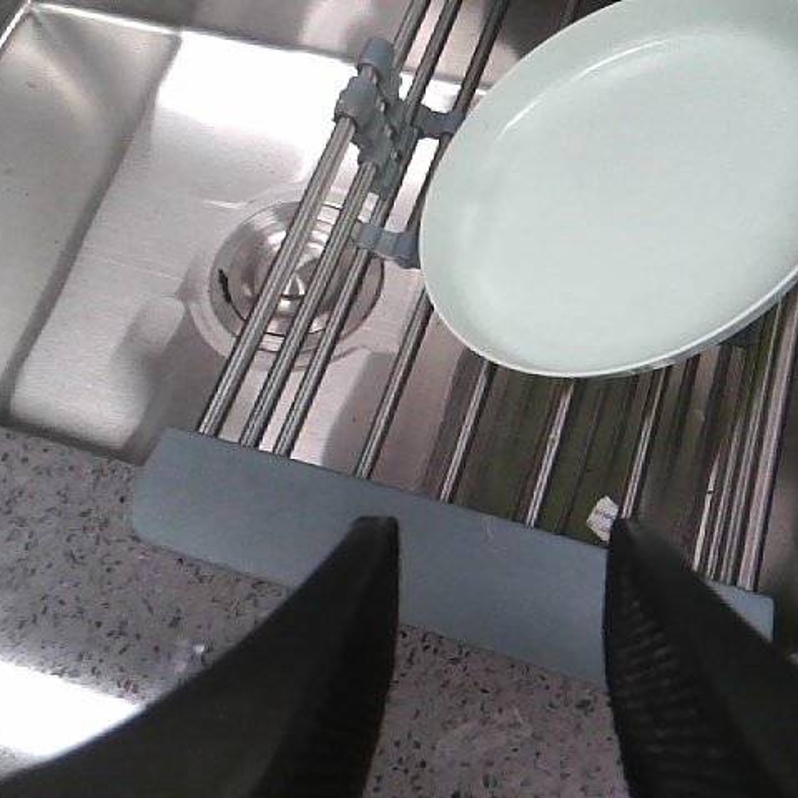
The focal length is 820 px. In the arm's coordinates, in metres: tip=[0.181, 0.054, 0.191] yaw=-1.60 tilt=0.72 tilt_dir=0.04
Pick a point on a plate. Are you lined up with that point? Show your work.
Plate: pixel (640, 183)
Going straight down, the gripper lands at: (522, 625)
Error right in the image: about 0.048 m
Error up in the image: about 0.182 m
Image right, in the arm's axes = (cos(yaw), sin(yaw)) = (cos(-1.60), sin(-1.60)) = (-0.029, -1.000)
Image up, in the arm's axes = (-sin(yaw), cos(yaw)) = (1.000, -0.029)
Move = error right * image right + error up * image up = 0.048 * (-0.029, -1.000) + 0.182 * (1.000, -0.029) = (0.181, -0.053) m
Goal = tip + move = (0.181, 0.054) + (0.181, -0.053) = (0.362, 0.001) m
Length of the move = sqrt(0.181^2 + (-0.053)^2) = 0.189 m
Lined up (within 0.02 m)? 0.189 >= 0.02, so no
